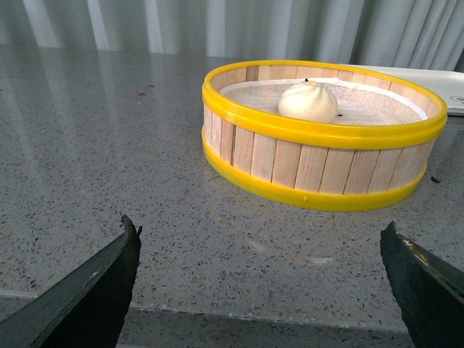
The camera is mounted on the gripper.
Which way to the steamer basket @ x=301, y=163 from the tool tip, left or right?
right
camera to the steamer basket @ x=301, y=163 distance pls
(Unit: mm) Digits only.
202
